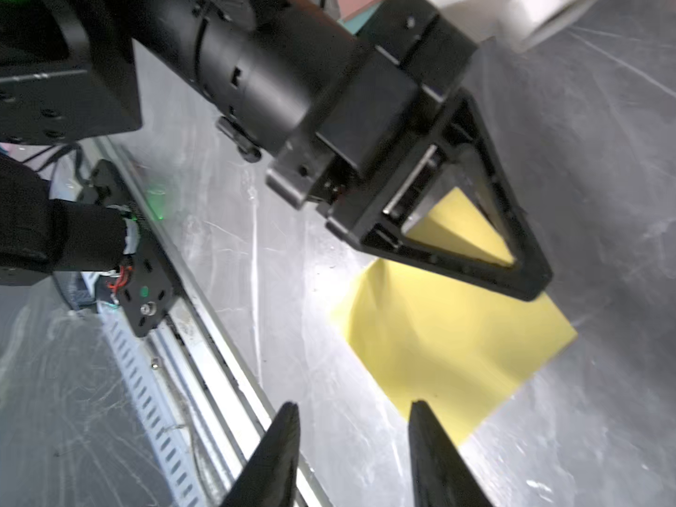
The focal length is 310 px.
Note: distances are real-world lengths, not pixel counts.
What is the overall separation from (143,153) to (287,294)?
0.821 ft

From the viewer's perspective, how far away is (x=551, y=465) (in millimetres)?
180

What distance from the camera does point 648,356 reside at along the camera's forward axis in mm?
163

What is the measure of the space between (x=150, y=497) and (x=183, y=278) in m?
0.197

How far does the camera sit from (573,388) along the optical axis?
17.6cm

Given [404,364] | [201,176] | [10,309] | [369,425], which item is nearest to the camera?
[404,364]

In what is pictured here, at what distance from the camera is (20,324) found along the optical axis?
45.3 centimetres

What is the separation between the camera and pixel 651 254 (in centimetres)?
16.4

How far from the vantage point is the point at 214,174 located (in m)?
0.311

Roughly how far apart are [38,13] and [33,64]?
0.014 metres

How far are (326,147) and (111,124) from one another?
0.320ft

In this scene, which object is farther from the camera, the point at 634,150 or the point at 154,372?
the point at 154,372

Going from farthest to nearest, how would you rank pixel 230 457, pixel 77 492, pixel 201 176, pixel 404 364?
pixel 77 492 → pixel 201 176 → pixel 230 457 → pixel 404 364

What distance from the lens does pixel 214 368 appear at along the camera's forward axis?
0.968 ft

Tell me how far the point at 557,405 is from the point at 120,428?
400mm

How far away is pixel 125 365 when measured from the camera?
0.348 m

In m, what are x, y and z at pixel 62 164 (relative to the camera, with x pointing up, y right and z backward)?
(0.116, -0.379, -0.438)

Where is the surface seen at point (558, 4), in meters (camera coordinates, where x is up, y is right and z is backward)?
(0.079, 0.075, -0.102)

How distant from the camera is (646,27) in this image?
0.168 meters

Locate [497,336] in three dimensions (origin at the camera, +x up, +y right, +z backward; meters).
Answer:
(-0.031, 0.066, -0.129)

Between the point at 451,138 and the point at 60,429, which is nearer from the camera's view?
the point at 451,138

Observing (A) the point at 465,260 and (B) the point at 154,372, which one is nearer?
(A) the point at 465,260

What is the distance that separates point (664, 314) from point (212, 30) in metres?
0.242
